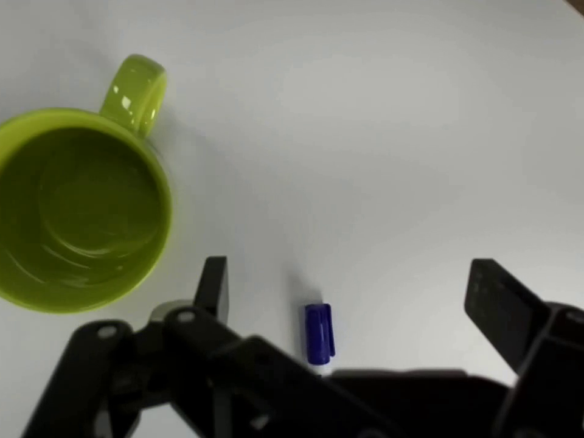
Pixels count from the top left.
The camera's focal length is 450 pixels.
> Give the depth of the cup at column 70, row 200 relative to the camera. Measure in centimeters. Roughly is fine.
approx. 26 centimeters
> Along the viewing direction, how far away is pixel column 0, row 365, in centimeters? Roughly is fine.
approx. 27 centimeters
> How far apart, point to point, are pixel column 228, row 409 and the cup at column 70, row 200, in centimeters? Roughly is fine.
approx. 20 centimeters
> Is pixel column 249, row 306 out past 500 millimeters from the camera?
no
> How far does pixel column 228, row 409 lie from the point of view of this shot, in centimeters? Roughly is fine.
approx. 10 centimeters
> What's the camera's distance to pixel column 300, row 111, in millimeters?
approx. 289 millimeters
